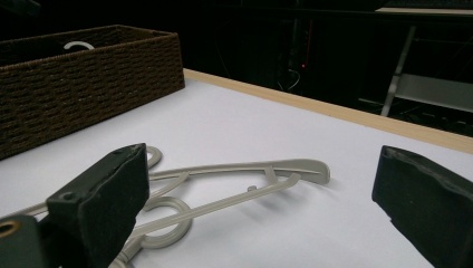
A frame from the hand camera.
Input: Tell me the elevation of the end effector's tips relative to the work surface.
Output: 14.4 centimeters
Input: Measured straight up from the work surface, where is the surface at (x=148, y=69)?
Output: 7.1 centimeters
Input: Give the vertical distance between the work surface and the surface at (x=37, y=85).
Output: 9.4 centimeters
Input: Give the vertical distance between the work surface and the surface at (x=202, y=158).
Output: 0.0 centimeters
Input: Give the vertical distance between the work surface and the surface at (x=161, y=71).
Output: 5.9 centimeters
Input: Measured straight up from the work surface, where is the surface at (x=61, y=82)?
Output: 9.0 centimeters
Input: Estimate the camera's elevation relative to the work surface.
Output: 20.8 centimeters
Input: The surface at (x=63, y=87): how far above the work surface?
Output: 8.1 centimeters
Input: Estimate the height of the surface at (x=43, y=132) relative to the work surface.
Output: 2.4 centimeters
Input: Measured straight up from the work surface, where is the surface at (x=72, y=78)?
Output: 9.2 centimeters
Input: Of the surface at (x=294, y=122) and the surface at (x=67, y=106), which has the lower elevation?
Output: the surface at (x=294, y=122)
